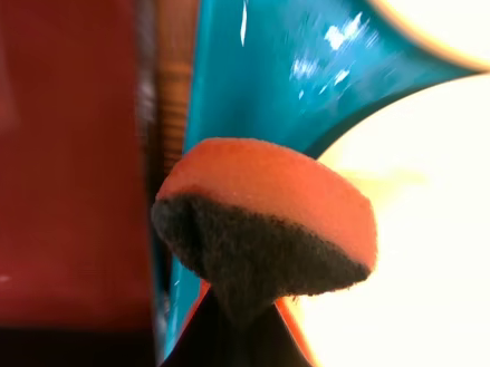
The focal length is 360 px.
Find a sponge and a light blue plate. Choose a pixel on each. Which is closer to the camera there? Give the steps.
Sponge: at (263, 220), depth ≈ 7.9 cm
Light blue plate: at (306, 63), depth ≈ 17.0 cm
Depths: 7.9 < 17.0
Closer to the camera: sponge
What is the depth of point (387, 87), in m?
0.168
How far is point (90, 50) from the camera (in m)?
0.175
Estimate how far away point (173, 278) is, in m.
0.197
